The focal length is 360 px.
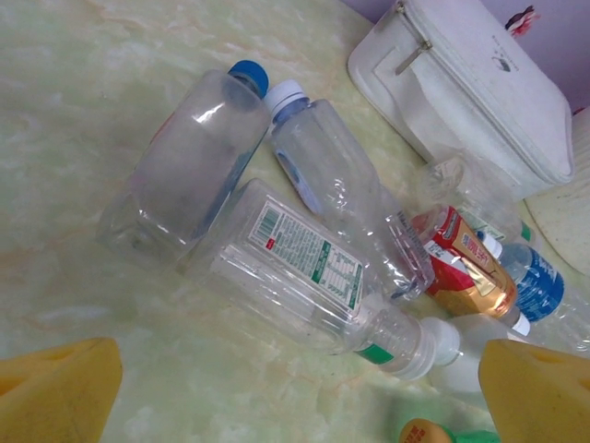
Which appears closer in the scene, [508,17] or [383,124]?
[383,124]

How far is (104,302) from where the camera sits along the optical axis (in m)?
0.186

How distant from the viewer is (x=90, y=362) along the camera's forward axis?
8.2 cm

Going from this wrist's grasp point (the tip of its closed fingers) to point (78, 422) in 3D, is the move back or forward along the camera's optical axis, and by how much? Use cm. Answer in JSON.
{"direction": "back", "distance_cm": 1.7}

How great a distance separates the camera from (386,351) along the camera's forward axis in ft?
0.720

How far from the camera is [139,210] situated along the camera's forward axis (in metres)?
0.161

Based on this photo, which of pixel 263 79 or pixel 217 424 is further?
pixel 263 79

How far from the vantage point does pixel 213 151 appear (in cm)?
19.5

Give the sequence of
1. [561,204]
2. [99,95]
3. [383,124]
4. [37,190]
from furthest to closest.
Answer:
[561,204] → [383,124] → [99,95] → [37,190]

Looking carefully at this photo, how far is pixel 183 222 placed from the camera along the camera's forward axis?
0.557 feet

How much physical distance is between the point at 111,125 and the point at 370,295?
0.628ft

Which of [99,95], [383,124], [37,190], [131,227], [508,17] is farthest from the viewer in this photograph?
[508,17]

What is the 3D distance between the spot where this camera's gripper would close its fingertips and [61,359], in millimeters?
54

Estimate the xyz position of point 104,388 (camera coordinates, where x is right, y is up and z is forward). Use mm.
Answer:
(-47, -41, 88)

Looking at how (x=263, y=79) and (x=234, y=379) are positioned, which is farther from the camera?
(x=263, y=79)

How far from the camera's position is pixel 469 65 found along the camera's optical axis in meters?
0.328

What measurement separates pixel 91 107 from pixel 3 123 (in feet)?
0.154

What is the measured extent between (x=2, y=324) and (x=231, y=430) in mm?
122

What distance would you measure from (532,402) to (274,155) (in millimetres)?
242

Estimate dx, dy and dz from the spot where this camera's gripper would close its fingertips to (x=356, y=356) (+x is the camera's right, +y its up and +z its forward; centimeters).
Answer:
(4.2, -6.6, 16.0)

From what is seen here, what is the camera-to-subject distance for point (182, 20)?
0.296 m

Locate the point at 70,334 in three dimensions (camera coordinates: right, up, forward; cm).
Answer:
(-10.8, -5.5, 17.3)

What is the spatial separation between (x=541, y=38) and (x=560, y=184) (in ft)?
0.992

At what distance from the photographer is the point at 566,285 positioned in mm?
334

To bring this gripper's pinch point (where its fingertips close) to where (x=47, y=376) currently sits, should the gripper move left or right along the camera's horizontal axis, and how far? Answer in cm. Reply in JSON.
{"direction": "left", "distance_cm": 4.9}

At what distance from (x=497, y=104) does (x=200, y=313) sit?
31.7 cm

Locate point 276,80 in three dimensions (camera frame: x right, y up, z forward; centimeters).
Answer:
(-1.7, 12.8, 32.9)
